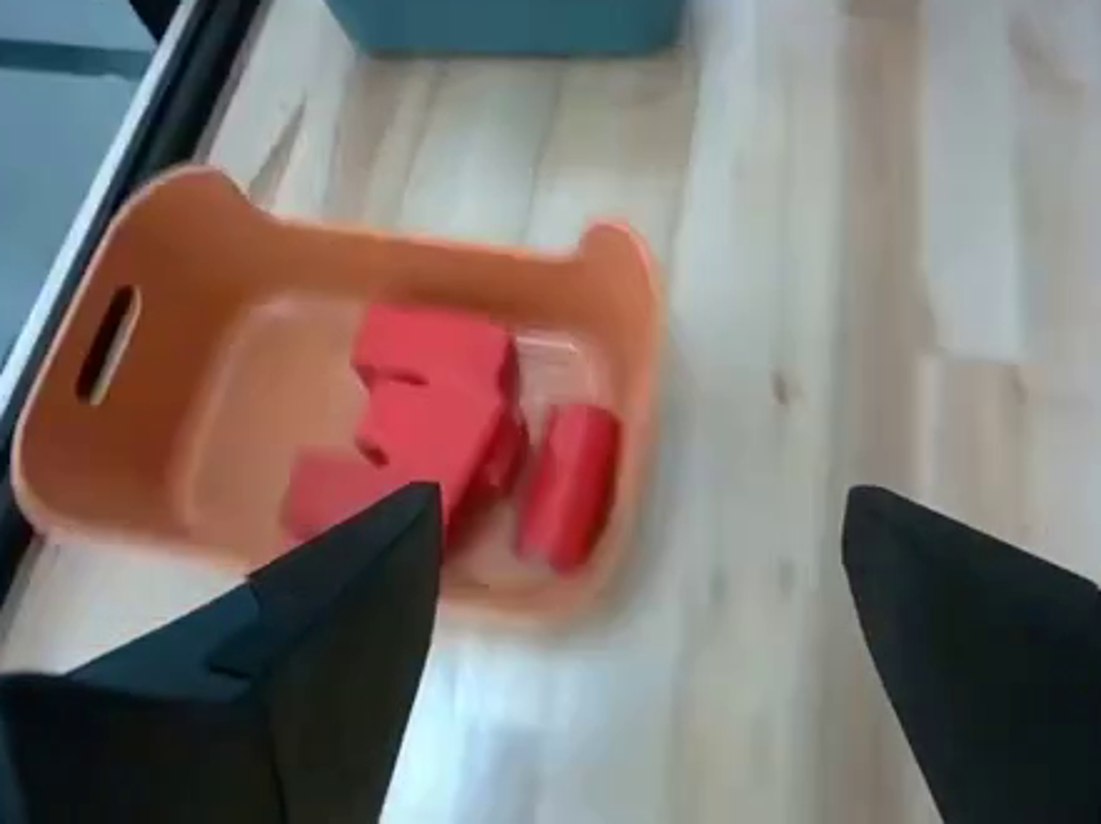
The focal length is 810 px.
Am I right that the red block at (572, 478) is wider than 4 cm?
no
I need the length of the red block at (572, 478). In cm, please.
I'd guess 6.1 cm.
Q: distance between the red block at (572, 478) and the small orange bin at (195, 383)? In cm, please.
Estimated: 17.1 cm.
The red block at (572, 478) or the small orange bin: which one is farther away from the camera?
I think the small orange bin.
